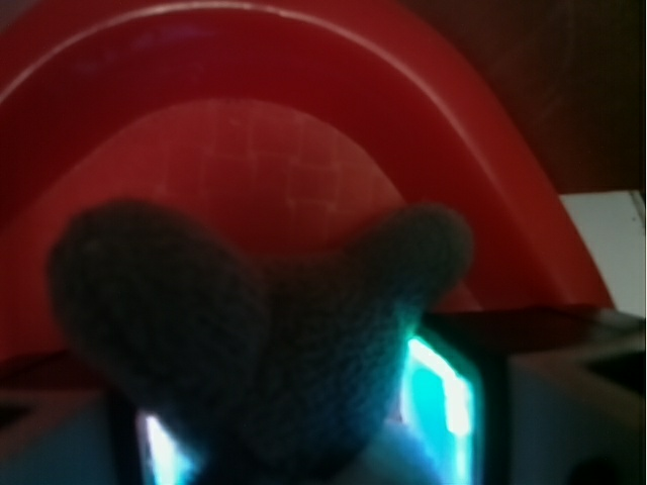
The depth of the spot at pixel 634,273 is 8.9cm.
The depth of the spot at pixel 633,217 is 8.6cm.
